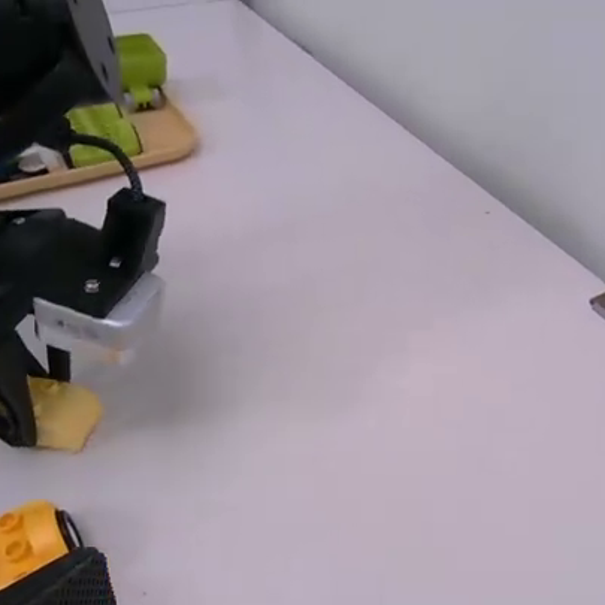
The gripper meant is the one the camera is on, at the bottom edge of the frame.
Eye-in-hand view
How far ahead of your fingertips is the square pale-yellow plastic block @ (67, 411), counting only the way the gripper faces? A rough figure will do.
Approximately 0.20 m
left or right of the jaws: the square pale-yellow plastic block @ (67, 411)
Left
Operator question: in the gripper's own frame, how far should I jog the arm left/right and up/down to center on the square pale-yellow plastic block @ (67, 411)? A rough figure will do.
0.17 m left, 0.09 m down
